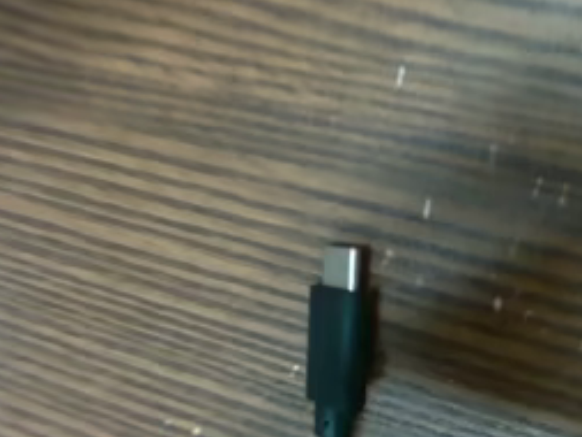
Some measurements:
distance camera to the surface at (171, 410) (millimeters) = 147
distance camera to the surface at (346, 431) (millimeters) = 131
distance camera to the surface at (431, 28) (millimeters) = 125
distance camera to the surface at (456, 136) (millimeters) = 123
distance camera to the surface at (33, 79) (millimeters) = 157
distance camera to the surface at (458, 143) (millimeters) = 123
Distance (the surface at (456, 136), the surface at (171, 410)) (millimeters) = 75
